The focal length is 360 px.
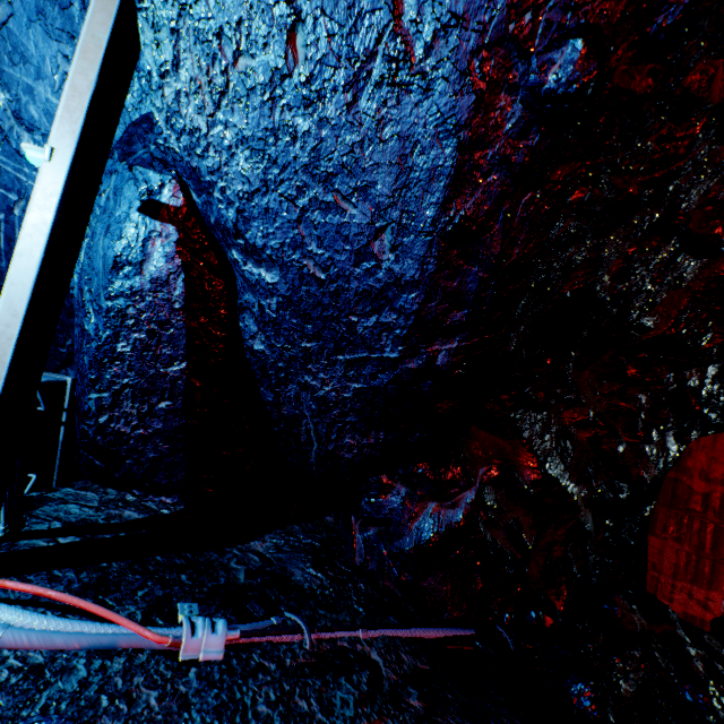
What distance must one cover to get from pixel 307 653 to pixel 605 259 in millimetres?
2353

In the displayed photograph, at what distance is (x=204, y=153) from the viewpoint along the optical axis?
163cm

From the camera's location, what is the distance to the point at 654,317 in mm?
2314

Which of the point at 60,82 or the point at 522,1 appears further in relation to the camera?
the point at 60,82

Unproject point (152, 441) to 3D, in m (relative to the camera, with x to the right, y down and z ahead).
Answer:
(-1.56, 0.59, 2.70)

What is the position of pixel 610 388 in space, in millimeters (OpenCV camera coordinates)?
(1854, 199, 2703)

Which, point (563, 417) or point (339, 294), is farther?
point (563, 417)

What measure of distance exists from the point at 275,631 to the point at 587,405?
2.48 m

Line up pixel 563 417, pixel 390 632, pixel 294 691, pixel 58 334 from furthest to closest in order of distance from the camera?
pixel 58 334 → pixel 563 417 → pixel 390 632 → pixel 294 691

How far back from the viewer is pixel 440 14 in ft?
3.41

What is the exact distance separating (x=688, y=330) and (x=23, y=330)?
3634 millimetres

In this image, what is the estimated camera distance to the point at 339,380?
2.17m

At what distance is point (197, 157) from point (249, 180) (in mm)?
278

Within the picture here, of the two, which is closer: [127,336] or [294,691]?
[294,691]

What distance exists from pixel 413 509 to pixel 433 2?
2.51m

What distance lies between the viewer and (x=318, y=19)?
1.17m

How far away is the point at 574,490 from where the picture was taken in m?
2.62

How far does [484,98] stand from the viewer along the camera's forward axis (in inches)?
43.8

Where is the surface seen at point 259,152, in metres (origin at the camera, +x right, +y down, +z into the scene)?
(-0.43, -0.88, 1.52)

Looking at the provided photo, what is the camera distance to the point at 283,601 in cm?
214

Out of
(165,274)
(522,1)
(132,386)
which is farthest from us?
(132,386)

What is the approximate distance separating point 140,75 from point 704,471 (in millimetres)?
5377

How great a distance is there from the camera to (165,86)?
1.51 meters
